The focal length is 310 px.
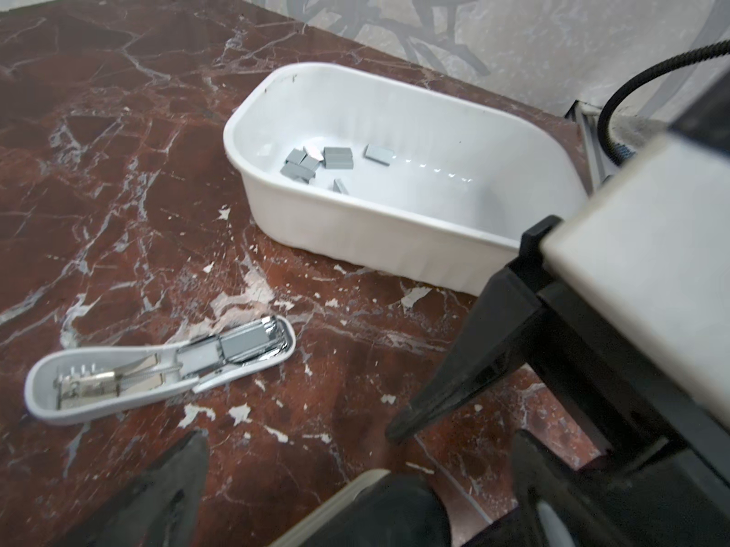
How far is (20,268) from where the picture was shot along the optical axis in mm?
183

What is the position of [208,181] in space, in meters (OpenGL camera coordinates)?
(-0.131, 0.072, -0.253)

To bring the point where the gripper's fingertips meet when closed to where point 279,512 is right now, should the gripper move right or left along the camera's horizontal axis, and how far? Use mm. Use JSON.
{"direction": "left", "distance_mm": 36}

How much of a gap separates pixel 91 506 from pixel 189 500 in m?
0.091

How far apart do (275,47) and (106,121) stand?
251 mm

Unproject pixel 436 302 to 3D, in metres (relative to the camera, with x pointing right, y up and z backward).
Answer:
(0.052, -0.020, -0.225)

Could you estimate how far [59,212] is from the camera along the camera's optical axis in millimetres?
210

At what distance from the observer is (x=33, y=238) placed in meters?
0.195

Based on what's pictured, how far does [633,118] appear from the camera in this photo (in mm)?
440

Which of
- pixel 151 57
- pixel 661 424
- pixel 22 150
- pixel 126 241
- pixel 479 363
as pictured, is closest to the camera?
pixel 661 424

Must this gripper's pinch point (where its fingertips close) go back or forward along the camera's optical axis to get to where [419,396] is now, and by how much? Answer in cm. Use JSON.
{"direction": "forward", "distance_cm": 2.8}

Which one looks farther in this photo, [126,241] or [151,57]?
[151,57]

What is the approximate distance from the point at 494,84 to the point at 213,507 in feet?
2.074

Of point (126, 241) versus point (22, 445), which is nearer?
point (22, 445)

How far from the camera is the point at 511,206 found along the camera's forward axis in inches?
11.34

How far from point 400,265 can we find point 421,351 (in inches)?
2.18

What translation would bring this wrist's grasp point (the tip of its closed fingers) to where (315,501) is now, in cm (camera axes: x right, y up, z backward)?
(-2.0, -5.1, -5.1)

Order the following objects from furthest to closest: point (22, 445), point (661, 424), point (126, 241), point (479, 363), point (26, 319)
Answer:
1. point (126, 241)
2. point (26, 319)
3. point (22, 445)
4. point (479, 363)
5. point (661, 424)

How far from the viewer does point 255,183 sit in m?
0.177

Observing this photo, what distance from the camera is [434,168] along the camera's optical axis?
31.2 cm

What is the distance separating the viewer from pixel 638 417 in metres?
0.092

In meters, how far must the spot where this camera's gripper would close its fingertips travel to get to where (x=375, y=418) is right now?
0.083

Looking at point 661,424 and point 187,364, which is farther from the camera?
point 187,364

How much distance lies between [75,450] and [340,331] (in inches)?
5.48

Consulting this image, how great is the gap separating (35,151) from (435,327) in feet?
1.103

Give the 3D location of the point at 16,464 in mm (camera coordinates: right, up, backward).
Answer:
(-155, -80, -133)

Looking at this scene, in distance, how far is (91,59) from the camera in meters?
0.326
